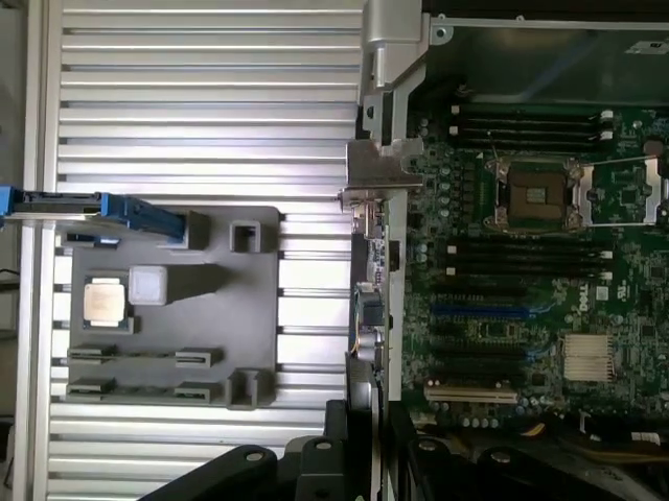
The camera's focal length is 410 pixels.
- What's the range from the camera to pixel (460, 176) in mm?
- 409mm
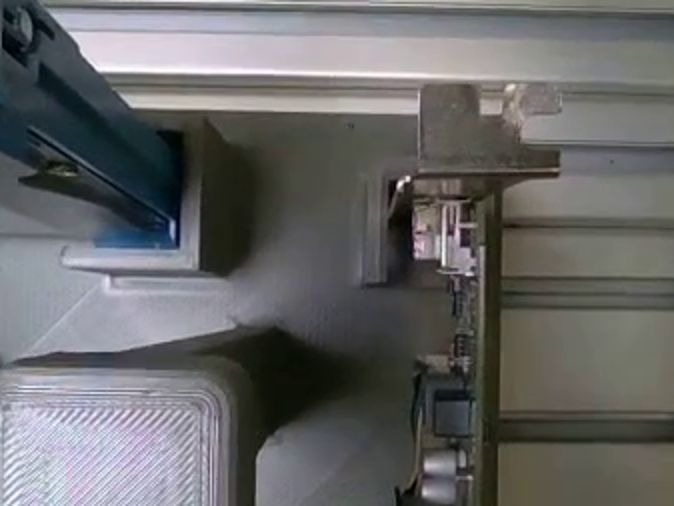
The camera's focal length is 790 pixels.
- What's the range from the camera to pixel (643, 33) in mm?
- 235mm
